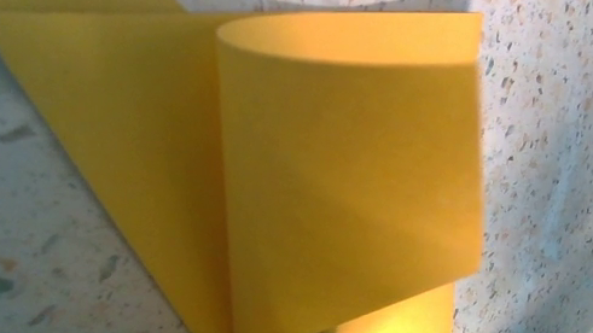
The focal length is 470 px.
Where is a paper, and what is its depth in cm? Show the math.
Position in the image: (329, 122)
Edge pixels: (102, 204), (383, 13)
Size in pixels = sqrt((383 - 102)**2 + (204 - 13)**2) = 340 px
Actual size ~ 4.9 cm
Depth = focal length * actual size / size in pixels = 470 * 4.9 / 340 = 6.8 cm
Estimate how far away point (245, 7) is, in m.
0.06
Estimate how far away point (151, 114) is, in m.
0.06
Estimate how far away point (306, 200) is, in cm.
7.5
